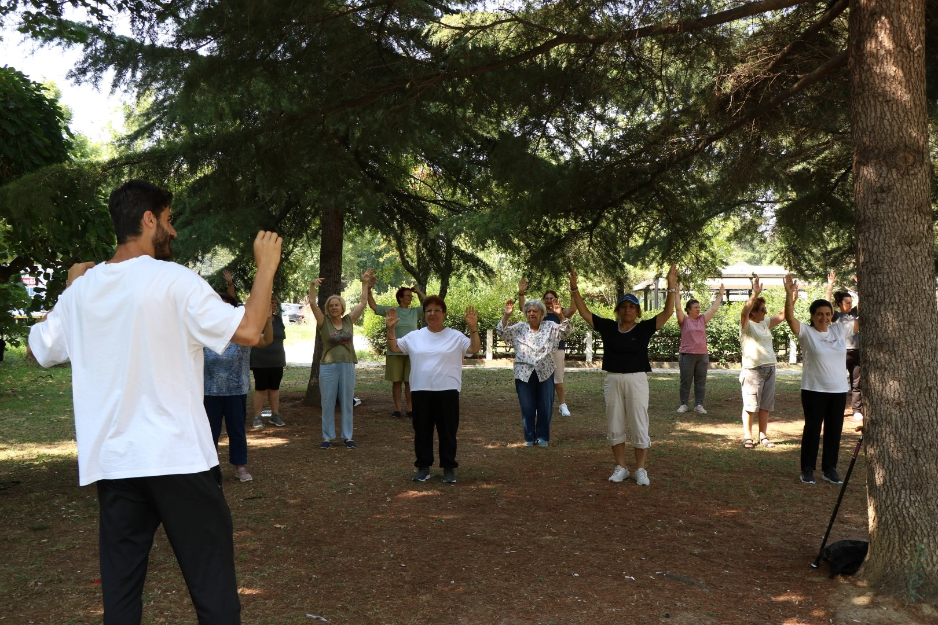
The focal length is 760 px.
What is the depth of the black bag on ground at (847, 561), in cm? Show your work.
Edges: (820, 555), (866, 555)
Physical size ≈ 29.5 cm
Size in pixels = 866 - 820 = 46 px
Depth = focal length × physical size / size in pixels = 760 × 29.5 / 46 = 487.4 cm
